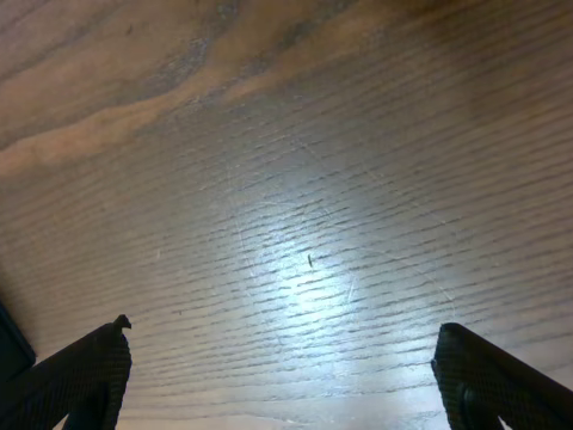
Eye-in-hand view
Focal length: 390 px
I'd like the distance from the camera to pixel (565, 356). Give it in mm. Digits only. 177
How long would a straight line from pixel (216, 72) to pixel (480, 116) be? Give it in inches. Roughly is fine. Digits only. 4
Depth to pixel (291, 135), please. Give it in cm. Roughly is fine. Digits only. 16
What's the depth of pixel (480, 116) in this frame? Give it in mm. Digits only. 148
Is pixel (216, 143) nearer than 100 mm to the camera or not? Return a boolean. False
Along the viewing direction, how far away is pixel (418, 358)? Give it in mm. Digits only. 193
